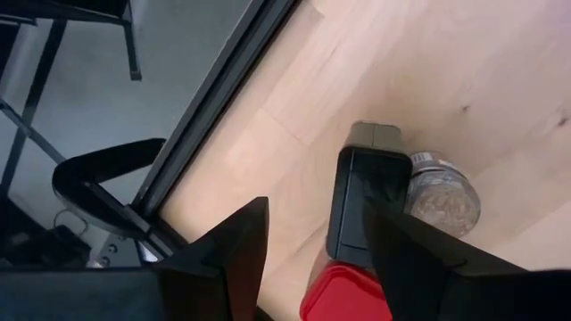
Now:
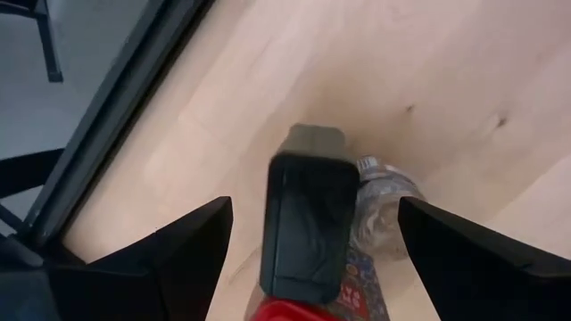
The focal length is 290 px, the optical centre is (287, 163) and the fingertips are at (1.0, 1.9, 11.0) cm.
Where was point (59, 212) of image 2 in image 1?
[161, 189]
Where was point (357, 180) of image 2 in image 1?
[410, 172]
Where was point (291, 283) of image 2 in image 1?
[351, 251]
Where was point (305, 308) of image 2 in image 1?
[360, 271]
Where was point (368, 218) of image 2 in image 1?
[420, 202]
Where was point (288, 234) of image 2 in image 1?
[352, 211]
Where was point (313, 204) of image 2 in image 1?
[374, 189]
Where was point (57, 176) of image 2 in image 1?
[162, 160]
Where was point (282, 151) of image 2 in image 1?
[347, 144]
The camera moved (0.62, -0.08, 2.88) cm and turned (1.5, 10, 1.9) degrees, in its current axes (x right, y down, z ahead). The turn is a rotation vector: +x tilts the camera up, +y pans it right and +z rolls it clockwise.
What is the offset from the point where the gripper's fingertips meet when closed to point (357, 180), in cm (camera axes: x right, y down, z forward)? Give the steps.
Same point in image 1: (410, 172)
Lens distortion: small
Without the rotation = (410, 172) rotated by (-1.5, -10, -1.9) degrees = (354, 176)
Disparity in y = 176 − 180 = -4 px, too small to triangulate
Depth ≈ 9.4 cm
Right of the camera = (x − centre x) × depth ÷ focal length = (357 − 287) × 9.4 ÷ 290 = 2.3 cm
Down from the camera = (y − centre y) × depth ÷ focal length = (180 − 163) × 9.4 ÷ 290 = 0.6 cm
From the fingertips = (right, down, depth) − fingertips = (2.3, 0.6, 9.4) − (1.0, 1.9, 11.0) = (1.3, -1.3, -1.6) cm
Would closing now pinch that exact spot? maybe
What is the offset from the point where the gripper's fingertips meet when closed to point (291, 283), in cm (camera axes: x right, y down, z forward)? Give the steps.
Same point in image 1: (351, 251)
Lens distortion: small
Without the rotation = (351, 251) rotated by (-1.5, -10, -1.9) degrees = (303, 256)
Disparity in y = 256 − 283 = -27 px
Pixels from centre = 256 − 163 = 93 px
Depth = (focal length × move down − pixels from centre × move ahead) ÷ disparity = (290 × (-0.08) − 93 × 2.88) ÷ (-27) = (-23.2 − 267.84) ÷ (-27) = -291.04 ÷ (-27) = 10.8 cm
Right of the camera = (x − centre x) × depth ÷ focal length = (291 − 287) × 10.8 ÷ 290 = 0.1 cm
Down from the camera = (y − centre y) × depth ÷ focal length = (283 − 163) × 10.8 ÷ 290 = 4.5 cm
From the fingertips = (right, down, depth) − fingertips = (0.1, 4.5, 10.8) − (1.0, 1.9, 11.0) = (-0.9, 2.6, -0.2) cm
Would closing now pinch that exact spot? no
